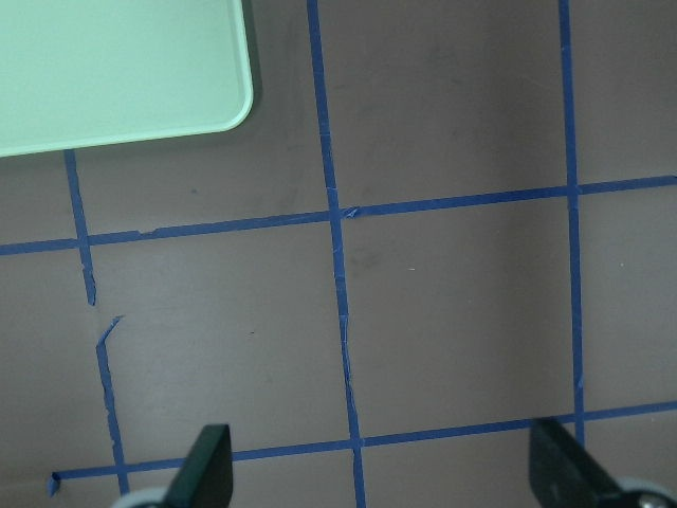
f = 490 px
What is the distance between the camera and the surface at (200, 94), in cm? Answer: ~45.6 cm.
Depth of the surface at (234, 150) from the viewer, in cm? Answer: ~46.8 cm.
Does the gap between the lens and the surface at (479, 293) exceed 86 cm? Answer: No.
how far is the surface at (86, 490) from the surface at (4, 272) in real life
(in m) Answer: ~0.240 m.
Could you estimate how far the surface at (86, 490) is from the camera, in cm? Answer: ~51.2 cm.
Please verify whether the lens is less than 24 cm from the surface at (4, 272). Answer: No.
